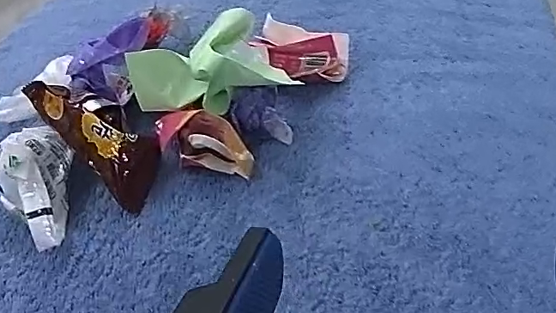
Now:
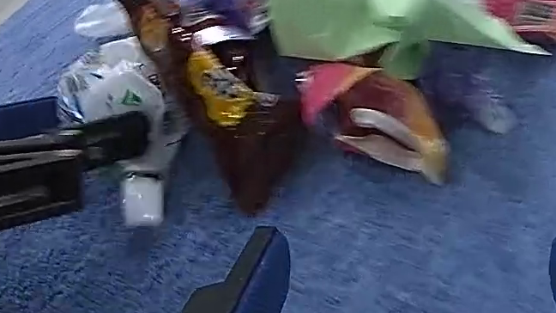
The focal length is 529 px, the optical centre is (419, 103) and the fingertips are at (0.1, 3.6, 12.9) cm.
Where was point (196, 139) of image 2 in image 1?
[91, 178]
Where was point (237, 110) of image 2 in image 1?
[114, 145]
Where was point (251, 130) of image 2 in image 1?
[127, 158]
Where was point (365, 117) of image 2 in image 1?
[197, 140]
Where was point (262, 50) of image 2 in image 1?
[129, 110]
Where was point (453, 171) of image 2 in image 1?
[258, 170]
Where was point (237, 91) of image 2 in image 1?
[113, 134]
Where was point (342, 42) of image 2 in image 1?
[178, 96]
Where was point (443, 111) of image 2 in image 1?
[247, 133]
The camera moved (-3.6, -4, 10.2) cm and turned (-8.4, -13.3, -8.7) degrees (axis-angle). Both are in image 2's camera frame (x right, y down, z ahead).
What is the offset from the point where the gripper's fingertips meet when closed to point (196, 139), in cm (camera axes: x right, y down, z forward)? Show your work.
Same point in image 1: (91, 178)
Lens distortion: large, but it mostly cancels out here
Without the rotation = (91, 178) rotated by (8.4, 13.3, 8.7) degrees = (242, 60)
Parallax in y = 60 − 139 = -79 px
Pixels from centre = 60 − 103 = -43 px
Depth = (focal length × move down − pixels from centre × move ahead) / parallax = (529 × (-4) − (-43) × 10.2) / (-79) = (-2116 − (-438.6)) / (-79) = -1677.4 / (-79) = 21.2 cm
Right of the camera ≈ -9.6 cm
Down from the camera ≈ 1.5 cm
From the fingertips = (right, down, depth) − fingertips = (-9.6, 1.5, 21.2) − (0.1, 3.6, 12.9) = (-9.7, -2.1, 8.3) cm
Between the fingers? no
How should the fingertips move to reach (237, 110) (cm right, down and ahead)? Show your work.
Same point in image 1: (114, 145)
Lens distortion: large, but it mostly cancels out here
Without the rotation = (114, 145) rotated by (8.4, 13.3, 8.7) degrees = (262, 33)
Parallax in y = 33 − 110 = -77 px
Pixels from centre = 33 − 103 = -70 px
Depth = (focal length × move down − pixels from centre × move ahead) / parallax = (529 × (-4) − (-70) × 10.2) / (-77) = (-2116 − (-714)) / (-77) = -1402 / (-77) = 18.2 cm
Right of the camera ≈ -6.6 cm
Down from the camera ≈ 0.3 cm
From the fingertips = (right, down, depth) − fingertips = (-6.6, 0.3, 18.2) − (0.1, 3.6, 12.9) = (-6.7, -3.3, 5.3) cm
Between the fingers? no
